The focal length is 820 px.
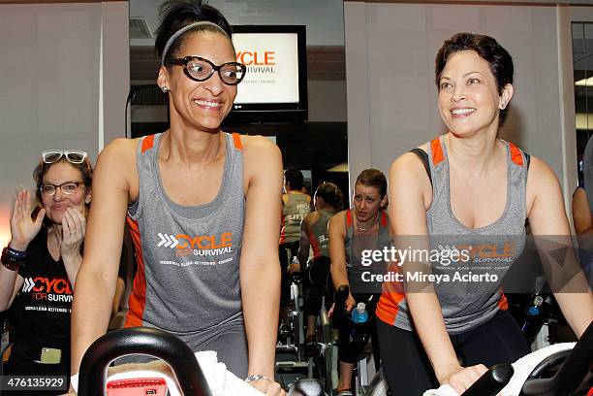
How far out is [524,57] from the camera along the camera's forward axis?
215 inches

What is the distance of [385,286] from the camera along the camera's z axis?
2455 mm

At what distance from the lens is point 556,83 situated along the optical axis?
5.45 metres

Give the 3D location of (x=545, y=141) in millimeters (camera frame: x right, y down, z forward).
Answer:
(1640, -374, 5418)

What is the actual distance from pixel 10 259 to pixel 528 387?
8.46ft

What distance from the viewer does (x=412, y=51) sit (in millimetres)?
5406

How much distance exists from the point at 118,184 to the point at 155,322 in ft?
1.22

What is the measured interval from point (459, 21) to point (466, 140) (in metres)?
3.34

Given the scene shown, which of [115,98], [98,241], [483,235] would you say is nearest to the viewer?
[98,241]

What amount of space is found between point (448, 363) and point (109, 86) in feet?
12.6

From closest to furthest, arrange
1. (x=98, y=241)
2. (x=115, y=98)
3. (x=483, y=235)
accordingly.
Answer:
(x=98, y=241) → (x=483, y=235) → (x=115, y=98)

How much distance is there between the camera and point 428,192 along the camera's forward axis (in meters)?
2.16

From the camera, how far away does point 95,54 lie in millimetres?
5152

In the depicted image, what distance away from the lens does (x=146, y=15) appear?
5.09 meters

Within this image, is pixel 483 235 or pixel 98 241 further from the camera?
pixel 483 235

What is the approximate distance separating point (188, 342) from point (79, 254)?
136cm

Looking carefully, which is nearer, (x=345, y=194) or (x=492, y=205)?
(x=492, y=205)

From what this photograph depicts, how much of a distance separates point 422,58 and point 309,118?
902 millimetres

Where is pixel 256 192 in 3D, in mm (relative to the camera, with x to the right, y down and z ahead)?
(-91, -12, 1864)

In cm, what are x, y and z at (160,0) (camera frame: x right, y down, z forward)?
(-85, -123, 513)

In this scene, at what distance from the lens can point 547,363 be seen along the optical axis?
1.19 m

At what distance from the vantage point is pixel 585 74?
5402 millimetres

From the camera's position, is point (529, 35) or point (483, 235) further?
point (529, 35)
